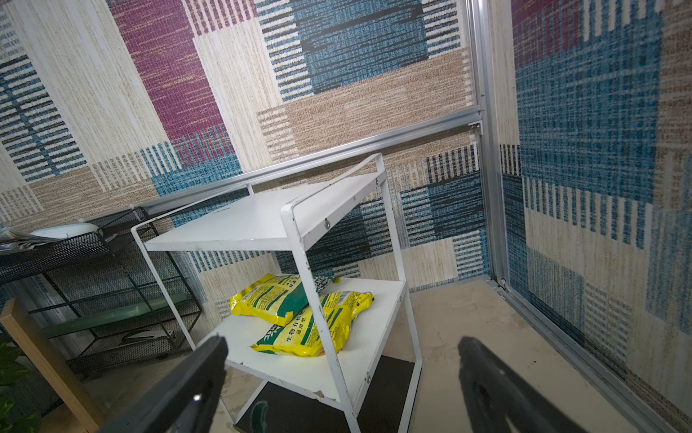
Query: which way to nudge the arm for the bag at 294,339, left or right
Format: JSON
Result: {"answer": "left"}
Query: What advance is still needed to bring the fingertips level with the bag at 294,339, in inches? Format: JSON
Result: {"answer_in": 6.2}
